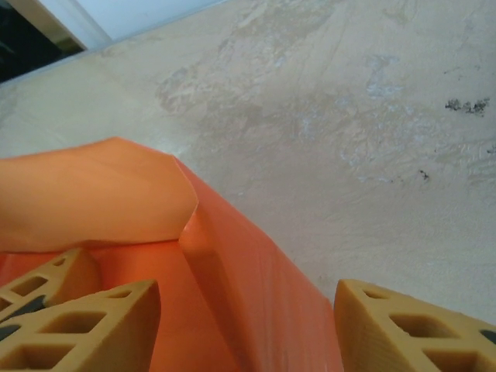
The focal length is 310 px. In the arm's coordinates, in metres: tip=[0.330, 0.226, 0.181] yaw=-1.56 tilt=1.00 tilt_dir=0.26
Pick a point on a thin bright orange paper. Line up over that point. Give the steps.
Thin bright orange paper: at (97, 193)
Where the gripper would land: (330, 323)
Offset right in the image: about -0.050 m
Offset up in the image: about 0.034 m
Image right, in the arm's axes = (cos(yaw), sin(yaw)) = (cos(-1.56), sin(-1.56)) = (0.011, -1.000)
Image up, in the arm's axes = (-sin(yaw), cos(yaw)) = (1.000, 0.011)
Move = offset right * image right + offset up * image up = -0.050 * (0.011, -1.000) + 0.034 * (1.000, 0.011) = (0.033, 0.050) m
Target = tip + move = (0.330, 0.226) + (0.033, 0.050) = (0.363, 0.276) m
Length of the move = sqrt(0.033^2 + 0.050^2) = 0.060 m
Lined up already (within 0.02 m)? 0.060 >= 0.02, so no
